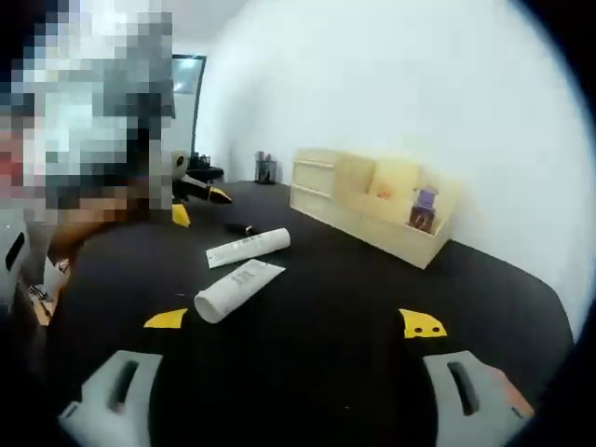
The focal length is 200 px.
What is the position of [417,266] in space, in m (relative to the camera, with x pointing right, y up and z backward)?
(0.181, -0.065, -0.249)

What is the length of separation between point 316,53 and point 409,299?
2.759 feet

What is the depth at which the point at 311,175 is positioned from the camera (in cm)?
41.5

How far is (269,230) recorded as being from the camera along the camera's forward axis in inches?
13.67

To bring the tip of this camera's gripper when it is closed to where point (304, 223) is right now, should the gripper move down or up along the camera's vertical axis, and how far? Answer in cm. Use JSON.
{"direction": "up", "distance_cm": 5.5}

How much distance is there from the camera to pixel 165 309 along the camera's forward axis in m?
0.14

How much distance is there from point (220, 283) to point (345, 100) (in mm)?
620

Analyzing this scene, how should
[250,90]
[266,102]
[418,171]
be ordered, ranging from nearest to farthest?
1. [418,171]
2. [266,102]
3. [250,90]

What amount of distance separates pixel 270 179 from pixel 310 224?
1.692 feet

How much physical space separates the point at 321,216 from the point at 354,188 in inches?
3.72

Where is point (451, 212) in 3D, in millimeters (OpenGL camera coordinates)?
(281, 18, -276)

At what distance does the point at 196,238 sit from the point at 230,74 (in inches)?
61.39

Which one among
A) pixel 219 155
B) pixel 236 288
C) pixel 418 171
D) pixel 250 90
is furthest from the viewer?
pixel 219 155

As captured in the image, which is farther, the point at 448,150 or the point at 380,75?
the point at 380,75

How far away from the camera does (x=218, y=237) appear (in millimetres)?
301

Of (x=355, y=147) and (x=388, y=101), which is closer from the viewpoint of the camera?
(x=388, y=101)

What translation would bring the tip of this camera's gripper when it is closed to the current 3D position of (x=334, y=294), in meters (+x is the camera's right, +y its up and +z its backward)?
(0.029, -0.019, -0.066)

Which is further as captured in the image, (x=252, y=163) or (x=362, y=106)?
(x=252, y=163)

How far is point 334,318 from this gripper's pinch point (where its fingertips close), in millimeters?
51

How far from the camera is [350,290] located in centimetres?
20.1

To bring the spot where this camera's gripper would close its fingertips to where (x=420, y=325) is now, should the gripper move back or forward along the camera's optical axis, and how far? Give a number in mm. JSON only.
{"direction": "back", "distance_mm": 53}

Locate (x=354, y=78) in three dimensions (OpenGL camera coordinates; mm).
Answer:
(184, 455, -480)

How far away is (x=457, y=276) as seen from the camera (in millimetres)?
220

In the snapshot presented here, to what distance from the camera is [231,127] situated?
1231 millimetres

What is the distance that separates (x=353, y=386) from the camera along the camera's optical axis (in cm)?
9.4

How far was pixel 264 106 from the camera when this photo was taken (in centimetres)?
88.2

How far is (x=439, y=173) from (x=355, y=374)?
0.40 meters
